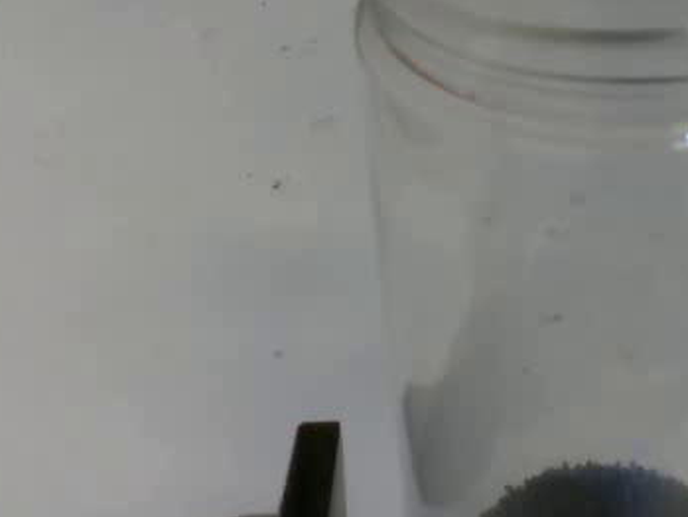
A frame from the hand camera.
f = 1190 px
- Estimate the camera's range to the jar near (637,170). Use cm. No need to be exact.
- 12 centimetres.
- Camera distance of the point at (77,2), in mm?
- 523 millimetres.
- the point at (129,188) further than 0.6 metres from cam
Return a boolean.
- False
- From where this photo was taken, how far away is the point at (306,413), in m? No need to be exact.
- 0.32 metres.
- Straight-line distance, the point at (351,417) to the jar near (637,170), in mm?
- 202 millimetres.
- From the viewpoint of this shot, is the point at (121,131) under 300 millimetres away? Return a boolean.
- False
